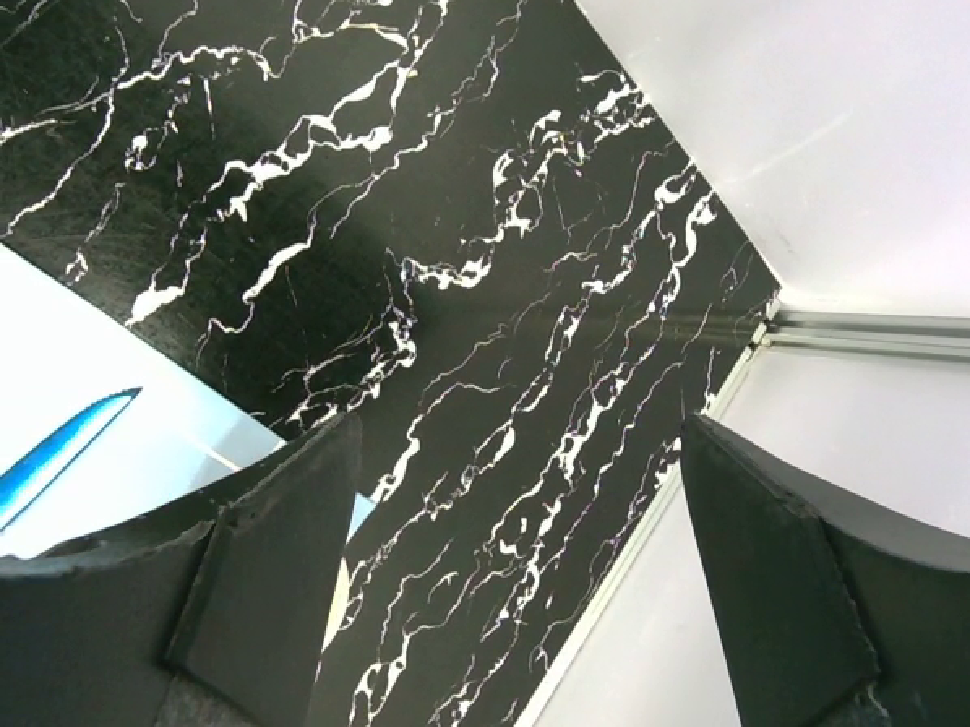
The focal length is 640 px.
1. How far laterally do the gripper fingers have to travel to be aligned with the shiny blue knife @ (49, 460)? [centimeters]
About 24.4 cm to the left.
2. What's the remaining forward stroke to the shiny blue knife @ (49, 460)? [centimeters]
Close to 8.4 cm.
